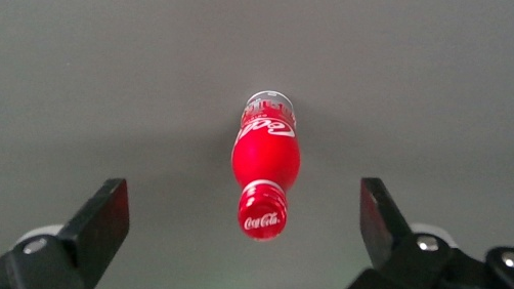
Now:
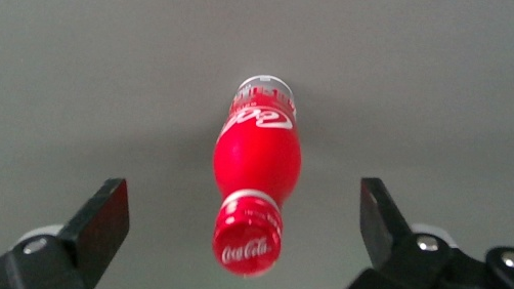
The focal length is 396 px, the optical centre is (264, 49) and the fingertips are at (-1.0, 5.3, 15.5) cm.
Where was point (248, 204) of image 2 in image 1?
[264, 189]
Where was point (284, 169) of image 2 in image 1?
[288, 167]
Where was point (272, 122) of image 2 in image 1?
[280, 131]
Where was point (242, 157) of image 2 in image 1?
[257, 156]
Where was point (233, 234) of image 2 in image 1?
[254, 209]
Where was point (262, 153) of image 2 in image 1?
[273, 154]
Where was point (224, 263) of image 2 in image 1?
[246, 229]
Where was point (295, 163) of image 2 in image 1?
[296, 164]
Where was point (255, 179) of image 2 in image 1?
[268, 173]
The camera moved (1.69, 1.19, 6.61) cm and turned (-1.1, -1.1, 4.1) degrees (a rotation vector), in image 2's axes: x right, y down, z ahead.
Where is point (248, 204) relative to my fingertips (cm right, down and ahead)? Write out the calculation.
In image 1: (264, 189)
Lens distortion: small
With the camera's turn undone = (264, 189) rotated by (1.1, 1.1, -4.1) degrees = (281, 180)
Parallax in x = 281 − 248 = 33 px
Pixels from centre = 281 − 264 = 17 px
Depth = (focal length × move right − pixels from centre × move ahead) / parallax = (396 × 1.69 − 17 × 6.61) / 33 = (669.24 − 112.37) / 33 = 556.87 / 33 = 16.9 cm
Right of the camera = (x − centre x) × depth / focal length = (248 − 264) × 16.9 / 396 = -0.7 cm
Down from the camera = (y − centre y) × depth / focal length = (204 − 49) × 16.9 / 396 = 6.6 cm
Offset = (right, down, depth) − fingertips = (-0.7, 6.6, 16.9) − (-1.0, 5.3, 15.5) = (0.3, 1.3, 1.4) cm
If I closed now, would that point be between the fingertips? maybe
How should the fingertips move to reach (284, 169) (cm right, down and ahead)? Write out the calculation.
In image 1: (288, 167)
Lens distortion: small
With the camera's turn undone = (288, 167) rotated by (1.1, 1.1, -4.1) degrees = (304, 157)
Parallax in x = 304 − 284 = 20 px
Pixels from centre = 304 − 264 = 40 px
Depth = (focal length × move right − pixels from centre × move ahead) / parallax = (396 × 1.69 − 40 × 6.61) / 20 = (669.24 − 264.4) / 20 = 404.84 / 20 = 20.2 cm
Right of the camera = (x − centre x) × depth / focal length = (284 − 264) × 20.2 / 396 = 1.0 cm
Down from the camera = (y − centre y) × depth / focal length = (169 − 49) × 20.2 / 396 = 6.1 cm
Offset = (right, down, depth) − fingertips = (1.0, 6.1, 20.2) − (-1.0, 5.3, 15.5) = (2.0, 0.8, 4.7) cm
If I closed now, would that point be between the fingertips? no
